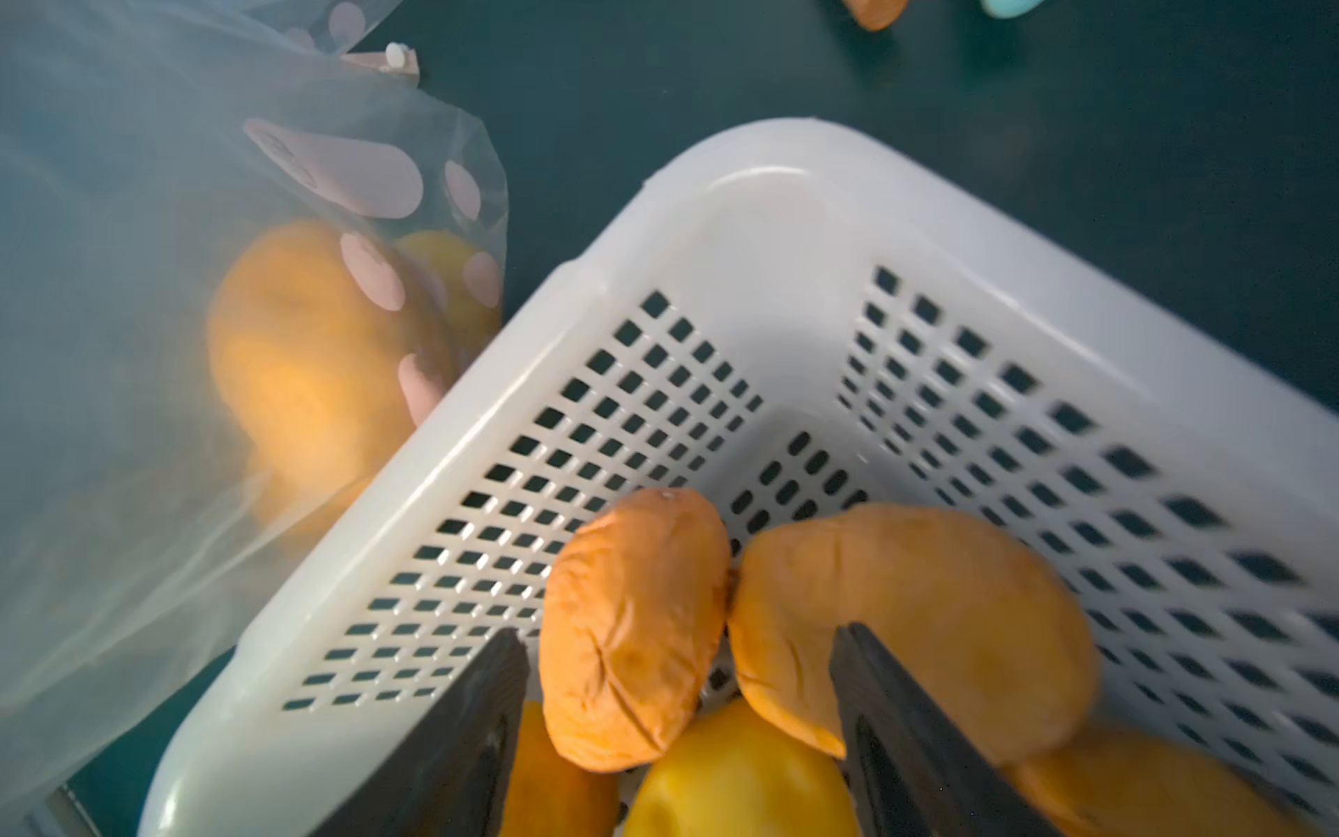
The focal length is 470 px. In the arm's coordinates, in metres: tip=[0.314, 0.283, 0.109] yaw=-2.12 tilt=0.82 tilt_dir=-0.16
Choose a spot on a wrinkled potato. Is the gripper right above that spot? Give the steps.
Wrinkled potato: at (630, 630)
Where the gripper would land: (730, 629)
Error right in the picture ≈ -0.022 m
Error up in the picture ≈ 0.001 m
Picture right, in the arm's axes = (cos(yaw), sin(yaw)) = (cos(-2.12), sin(-2.12)) = (-0.522, -0.853)
Picture up, in the arm's axes = (-sin(yaw), cos(yaw)) = (0.853, -0.522)
Move = error right · picture right + error up · picture up = -0.022 · (-0.522, -0.853) + 0.001 · (0.853, -0.522) = (0.012, 0.018) m
Target = tip + move = (0.314, 0.283) + (0.012, 0.018) = (0.326, 0.301) m
Distance to move = √(0.012² + 0.018²) = 0.022 m
Lined up (within 0.02 m)? 0.022 ≥ 0.02, so no
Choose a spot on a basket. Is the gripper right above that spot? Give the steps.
Basket: at (760, 209)
Where the gripper would land: (730, 629)
Error right in the picture ≈ 0.021 m
Error up in the picture ≈ 0.095 m
Picture right, in the arm's axes = (cos(yaw), sin(yaw)) = (cos(-2.12), sin(-2.12)) = (-0.522, -0.853)
Picture up, in the arm's axes = (-sin(yaw), cos(yaw)) = (0.853, -0.522)
Move = error right · picture right + error up · picture up = 0.021 · (-0.522, -0.853) + 0.095 · (0.853, -0.522) = (0.070, -0.068) m
Target = tip + move = (0.314, 0.283) + (0.070, -0.068) = (0.384, 0.215) m
Distance to move = √(0.070² + (-0.068)²) = 0.098 m
Lined up (within 0.02 m)? 0.098 ≥ 0.02, so no
